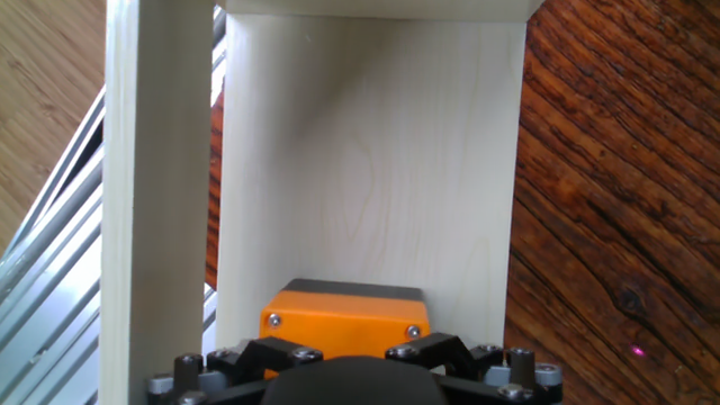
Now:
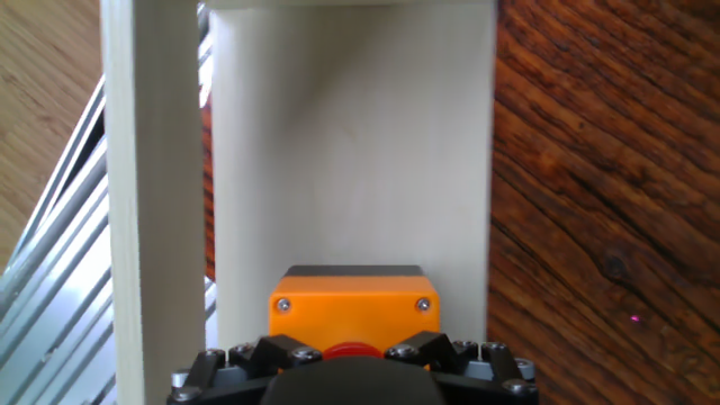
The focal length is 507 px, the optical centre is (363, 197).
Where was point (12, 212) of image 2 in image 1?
[9, 201]
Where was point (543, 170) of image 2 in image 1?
[562, 197]
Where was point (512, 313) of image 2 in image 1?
[521, 342]
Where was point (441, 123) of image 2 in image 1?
[474, 145]
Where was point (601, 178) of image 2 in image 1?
[620, 208]
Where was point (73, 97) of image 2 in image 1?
[78, 87]
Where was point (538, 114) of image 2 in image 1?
[559, 139]
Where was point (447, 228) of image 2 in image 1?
[473, 257]
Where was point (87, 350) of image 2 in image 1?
[78, 354]
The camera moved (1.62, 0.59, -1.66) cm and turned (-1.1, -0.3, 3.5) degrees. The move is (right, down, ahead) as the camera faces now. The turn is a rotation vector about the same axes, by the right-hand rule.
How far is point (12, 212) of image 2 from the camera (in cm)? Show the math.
Same point in image 1: (9, 201)
Lens distortion: small
Corrected for the turn = (9, 201) rotated by (1.1, 0.3, -3.5) degrees = (14, 213)
Parallax in x = 14 - 12 = 2 px, too small to triangulate
Depth ≈ 151.3 cm
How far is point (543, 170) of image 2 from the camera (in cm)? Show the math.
Same point in image 1: (562, 197)
Lens distortion: small
Corrected for the turn = (562, 197) rotated by (1.1, 0.3, -3.5) degrees = (564, 175)
Parallax in x = 564 - 543 = 21 px
Pixels from centre = 564 - 363 = 201 px
Depth = (focal length * move right - pixels from centre * move ahead) / parallax = (507 * 1.62 - 201 * (-1.66)) / 21 = (821.34 - (-333.66)) / 21 = 1155 / 21 = 55.0 cm
